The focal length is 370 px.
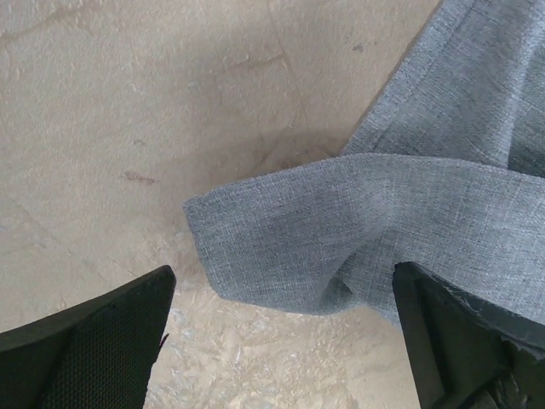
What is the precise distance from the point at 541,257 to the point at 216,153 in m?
0.135

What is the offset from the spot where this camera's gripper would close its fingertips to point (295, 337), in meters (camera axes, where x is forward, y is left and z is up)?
(0.036, -0.005, -0.041)

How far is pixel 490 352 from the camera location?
0.247 feet

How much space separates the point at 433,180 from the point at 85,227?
15.1 cm

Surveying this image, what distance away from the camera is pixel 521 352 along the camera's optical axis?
0.064m

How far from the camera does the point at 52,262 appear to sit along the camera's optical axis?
0.181 metres

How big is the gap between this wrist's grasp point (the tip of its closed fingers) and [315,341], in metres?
0.058

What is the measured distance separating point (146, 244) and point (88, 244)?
27 millimetres

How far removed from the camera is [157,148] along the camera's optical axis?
157 millimetres

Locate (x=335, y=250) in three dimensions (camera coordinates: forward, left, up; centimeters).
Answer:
(14.0, -2.4, -1.8)

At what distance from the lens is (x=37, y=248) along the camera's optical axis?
0.179m

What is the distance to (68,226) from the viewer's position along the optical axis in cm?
17.3

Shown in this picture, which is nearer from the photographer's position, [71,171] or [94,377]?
[94,377]

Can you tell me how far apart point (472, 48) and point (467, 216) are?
0.062 metres

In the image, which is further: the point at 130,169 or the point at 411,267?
the point at 130,169

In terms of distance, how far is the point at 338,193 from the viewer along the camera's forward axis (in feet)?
0.437

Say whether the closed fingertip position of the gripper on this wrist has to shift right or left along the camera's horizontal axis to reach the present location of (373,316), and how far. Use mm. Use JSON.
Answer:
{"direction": "right", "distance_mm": 43}

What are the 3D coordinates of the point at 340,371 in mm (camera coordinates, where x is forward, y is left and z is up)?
(189, -36, -88)

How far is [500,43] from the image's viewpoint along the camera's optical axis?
0.116 meters

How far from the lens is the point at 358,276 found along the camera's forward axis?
150 mm

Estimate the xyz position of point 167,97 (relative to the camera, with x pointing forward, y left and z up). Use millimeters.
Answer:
(150, 41, 42)

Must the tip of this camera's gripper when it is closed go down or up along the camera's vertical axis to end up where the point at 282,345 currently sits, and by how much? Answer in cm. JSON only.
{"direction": "down", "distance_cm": 4.6}

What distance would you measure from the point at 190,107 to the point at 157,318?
3.18 inches

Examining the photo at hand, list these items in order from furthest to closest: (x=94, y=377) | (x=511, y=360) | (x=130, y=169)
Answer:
(x=130, y=169), (x=94, y=377), (x=511, y=360)

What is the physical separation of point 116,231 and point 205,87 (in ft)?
0.253

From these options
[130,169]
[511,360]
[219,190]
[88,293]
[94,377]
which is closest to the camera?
[511,360]

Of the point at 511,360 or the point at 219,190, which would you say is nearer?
the point at 511,360
